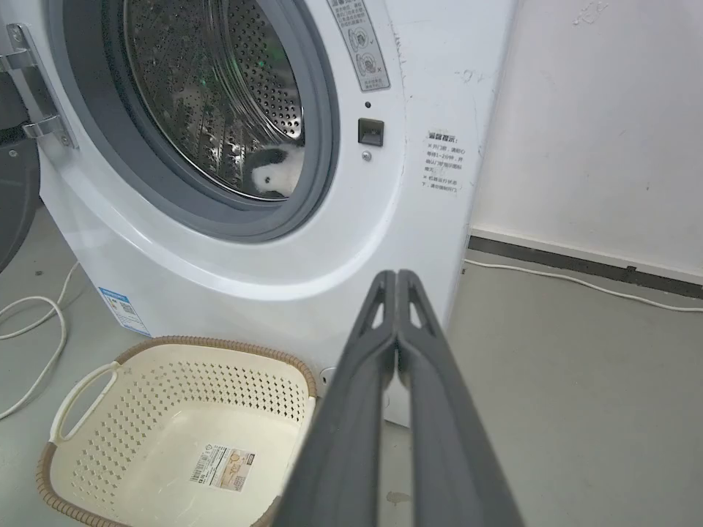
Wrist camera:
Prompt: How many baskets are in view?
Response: There is one basket.

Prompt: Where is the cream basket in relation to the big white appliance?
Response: The basket is on the floor in front of the appliance, below its round opening.

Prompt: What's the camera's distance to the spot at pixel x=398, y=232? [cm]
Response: About 33.2 centimeters.

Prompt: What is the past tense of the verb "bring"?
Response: The past tense of "bring" is "brought".

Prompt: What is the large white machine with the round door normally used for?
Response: It is normally used for washing clothes.

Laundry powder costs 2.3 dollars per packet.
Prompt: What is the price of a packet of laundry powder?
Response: 2.3 dollars

